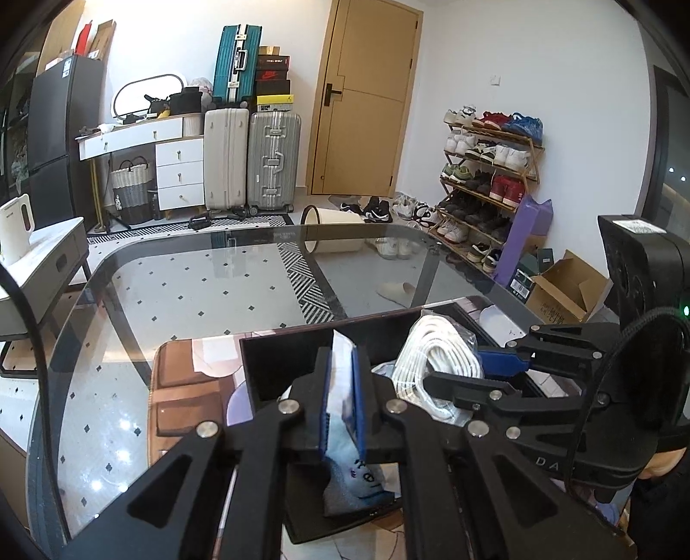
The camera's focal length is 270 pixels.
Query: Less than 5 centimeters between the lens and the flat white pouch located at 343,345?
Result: no
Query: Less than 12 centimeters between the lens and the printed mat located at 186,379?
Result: no
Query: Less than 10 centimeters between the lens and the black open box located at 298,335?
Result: no
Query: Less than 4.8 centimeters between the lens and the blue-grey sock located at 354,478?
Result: no
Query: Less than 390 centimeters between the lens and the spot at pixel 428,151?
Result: yes
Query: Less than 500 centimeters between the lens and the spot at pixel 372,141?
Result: yes
